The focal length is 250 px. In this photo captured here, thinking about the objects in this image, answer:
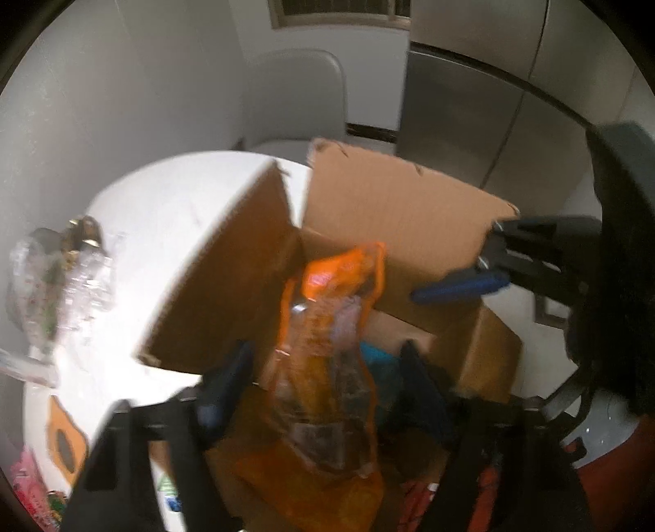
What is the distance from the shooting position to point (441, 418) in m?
0.07

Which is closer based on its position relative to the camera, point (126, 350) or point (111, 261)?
point (126, 350)

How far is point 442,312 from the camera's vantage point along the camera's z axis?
20.3 centimetres

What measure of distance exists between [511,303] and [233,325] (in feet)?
4.23

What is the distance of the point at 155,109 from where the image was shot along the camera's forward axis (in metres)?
0.81

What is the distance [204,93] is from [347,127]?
108.7 centimetres

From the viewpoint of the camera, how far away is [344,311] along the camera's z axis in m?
0.15

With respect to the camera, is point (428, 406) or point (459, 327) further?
point (459, 327)

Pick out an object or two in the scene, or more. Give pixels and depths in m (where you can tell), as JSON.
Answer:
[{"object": "open cardboard box", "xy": [393, 213], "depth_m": 0.162}, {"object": "orange snack bag", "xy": [328, 360]}]

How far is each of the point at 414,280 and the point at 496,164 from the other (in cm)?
94.6

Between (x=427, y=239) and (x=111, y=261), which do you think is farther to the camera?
(x=111, y=261)

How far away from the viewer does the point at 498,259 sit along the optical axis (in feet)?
0.37

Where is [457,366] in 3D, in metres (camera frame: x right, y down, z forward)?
(0.094, 0.065, 0.156)

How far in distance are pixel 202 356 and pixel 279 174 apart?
119 millimetres

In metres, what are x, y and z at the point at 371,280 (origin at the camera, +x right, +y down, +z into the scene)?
(0.027, 0.003, 0.154)

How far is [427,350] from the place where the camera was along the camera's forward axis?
249 mm

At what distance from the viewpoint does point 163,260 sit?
1.090 feet

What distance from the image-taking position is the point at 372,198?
0.533ft
